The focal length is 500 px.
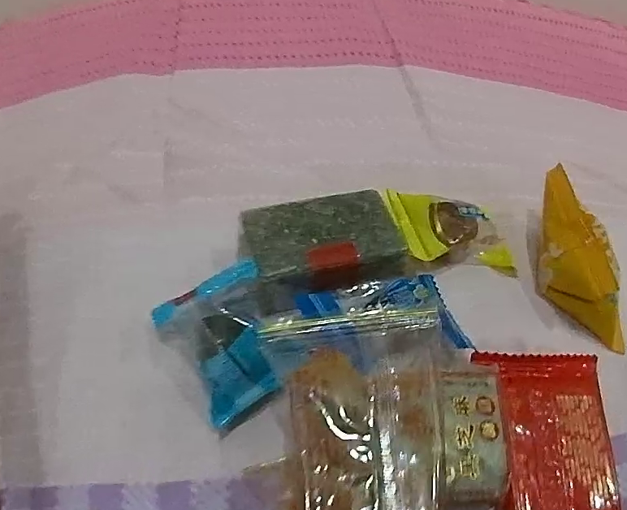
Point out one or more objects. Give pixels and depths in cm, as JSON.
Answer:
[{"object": "red foil packet", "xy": [559, 481], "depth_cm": 15.0}, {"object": "blue wrapper", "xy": [231, 351], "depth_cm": 16.1}, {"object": "dark seaweed-like pack", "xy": [320, 237], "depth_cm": 19.0}, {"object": "yellow wrapped sweet", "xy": [450, 229], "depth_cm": 20.5}]

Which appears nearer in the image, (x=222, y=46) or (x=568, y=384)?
(x=568, y=384)

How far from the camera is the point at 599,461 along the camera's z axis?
0.15 meters

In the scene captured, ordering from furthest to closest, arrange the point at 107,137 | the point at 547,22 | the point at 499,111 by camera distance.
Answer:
the point at 547,22 → the point at 499,111 → the point at 107,137

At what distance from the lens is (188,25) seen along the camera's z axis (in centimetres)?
33.6

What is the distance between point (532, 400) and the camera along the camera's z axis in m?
0.17

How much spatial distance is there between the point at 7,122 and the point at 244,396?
0.810 ft

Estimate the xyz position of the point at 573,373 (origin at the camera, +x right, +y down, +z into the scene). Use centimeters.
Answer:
(10.6, 4.2, 17.8)

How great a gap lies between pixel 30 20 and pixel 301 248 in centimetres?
36.3

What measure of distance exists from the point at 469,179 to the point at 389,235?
0.09 m

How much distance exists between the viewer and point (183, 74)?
0.30 meters

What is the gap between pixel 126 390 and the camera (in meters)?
0.17

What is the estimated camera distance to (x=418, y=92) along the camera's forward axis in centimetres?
29.7

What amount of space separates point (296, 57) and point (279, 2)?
0.09 m

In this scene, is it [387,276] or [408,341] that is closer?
[408,341]

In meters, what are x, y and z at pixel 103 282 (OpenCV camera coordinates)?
(-0.090, 0.009, 0.201)

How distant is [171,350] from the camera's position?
0.18 metres

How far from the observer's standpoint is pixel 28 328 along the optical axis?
0.19 m
